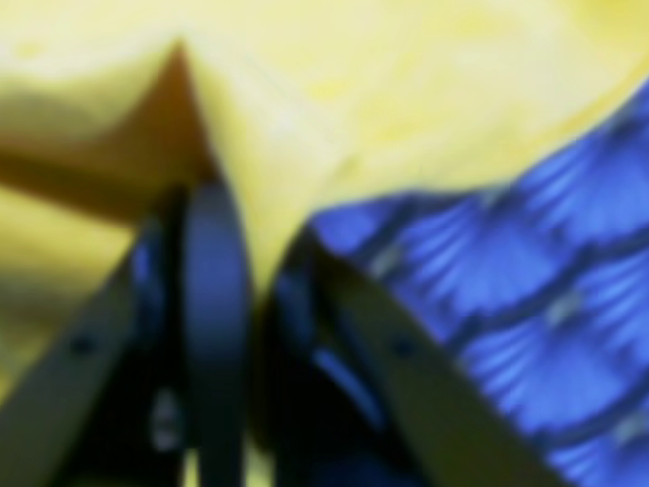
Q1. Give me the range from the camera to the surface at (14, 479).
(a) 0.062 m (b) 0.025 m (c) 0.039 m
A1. (a) 0.062 m

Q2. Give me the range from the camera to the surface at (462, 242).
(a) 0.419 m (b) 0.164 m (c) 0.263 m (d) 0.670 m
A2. (b) 0.164 m

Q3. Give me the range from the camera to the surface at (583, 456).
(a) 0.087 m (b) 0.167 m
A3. (b) 0.167 m

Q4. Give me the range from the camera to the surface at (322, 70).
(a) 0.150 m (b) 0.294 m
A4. (a) 0.150 m

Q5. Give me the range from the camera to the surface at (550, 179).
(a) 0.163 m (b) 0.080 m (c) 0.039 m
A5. (a) 0.163 m

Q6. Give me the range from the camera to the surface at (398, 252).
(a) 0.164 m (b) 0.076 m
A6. (a) 0.164 m

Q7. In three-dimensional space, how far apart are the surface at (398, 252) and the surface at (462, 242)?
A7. 0.014 m

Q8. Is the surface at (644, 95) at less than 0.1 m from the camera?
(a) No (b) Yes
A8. (a) No

